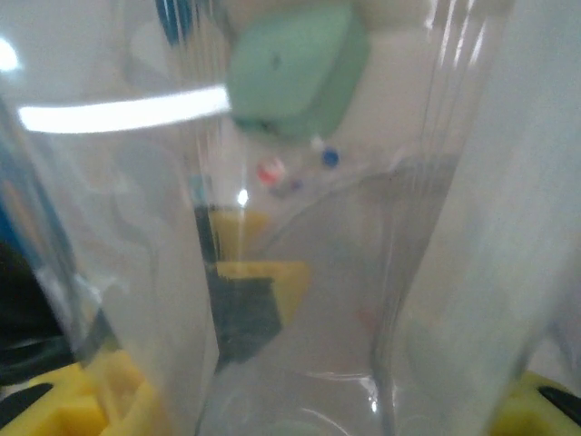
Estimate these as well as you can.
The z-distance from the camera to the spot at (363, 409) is 5.7 cm.
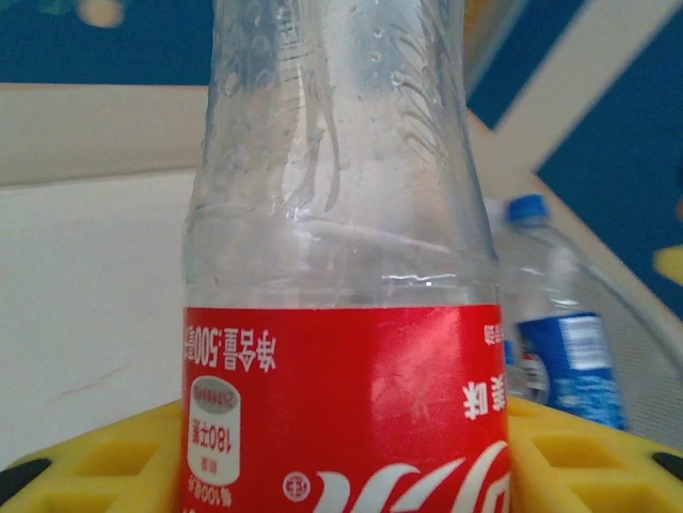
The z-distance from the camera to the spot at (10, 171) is 53.6 cm.
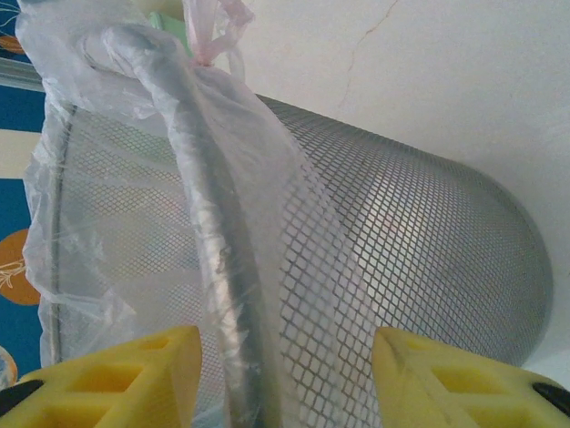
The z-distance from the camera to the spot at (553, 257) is 25.6 cm.
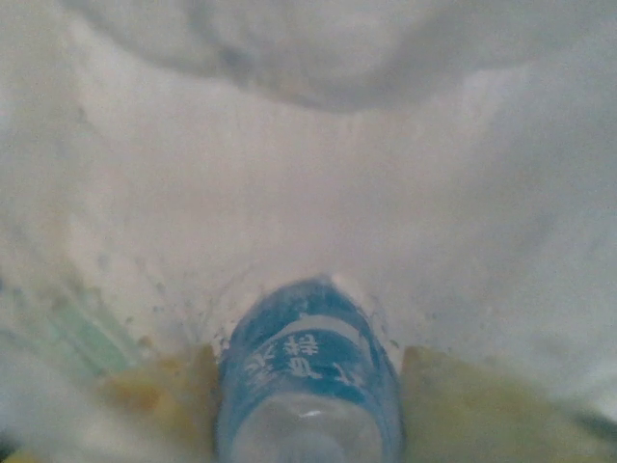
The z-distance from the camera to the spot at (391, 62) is 21.1 cm.
